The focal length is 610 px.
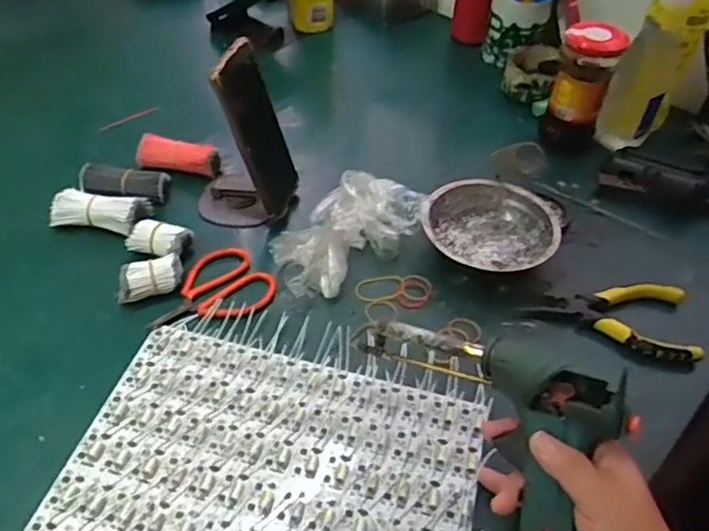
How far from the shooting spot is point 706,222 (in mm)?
602

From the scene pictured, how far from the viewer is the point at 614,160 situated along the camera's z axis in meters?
0.651

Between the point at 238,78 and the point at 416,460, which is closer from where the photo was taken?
the point at 416,460

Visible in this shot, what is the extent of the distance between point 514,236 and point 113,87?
556mm

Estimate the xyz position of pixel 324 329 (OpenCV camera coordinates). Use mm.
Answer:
(-25, 55, 523)

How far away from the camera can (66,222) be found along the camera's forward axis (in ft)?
1.947

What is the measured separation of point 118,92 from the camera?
0.795m

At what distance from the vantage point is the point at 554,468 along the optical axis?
370 mm

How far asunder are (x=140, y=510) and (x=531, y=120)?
0.588 metres

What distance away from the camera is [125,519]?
41.5 centimetres

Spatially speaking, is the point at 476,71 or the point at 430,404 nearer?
the point at 430,404

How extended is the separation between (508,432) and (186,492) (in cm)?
22.6

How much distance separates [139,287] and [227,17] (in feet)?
1.687

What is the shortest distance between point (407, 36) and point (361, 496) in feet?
2.219

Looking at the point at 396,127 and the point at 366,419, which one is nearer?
the point at 366,419

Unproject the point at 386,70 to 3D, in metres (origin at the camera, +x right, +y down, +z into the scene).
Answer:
(0.048, -0.294, 0.923)

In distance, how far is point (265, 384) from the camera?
493mm

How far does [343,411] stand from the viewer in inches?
18.84

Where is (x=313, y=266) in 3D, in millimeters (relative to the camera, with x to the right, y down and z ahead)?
(-38, 1, 565)

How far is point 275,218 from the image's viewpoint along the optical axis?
616 mm

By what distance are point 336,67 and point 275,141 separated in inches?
14.95

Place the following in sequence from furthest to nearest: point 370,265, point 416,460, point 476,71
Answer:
point 476,71, point 370,265, point 416,460

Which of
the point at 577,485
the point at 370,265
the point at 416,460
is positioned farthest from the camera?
the point at 370,265
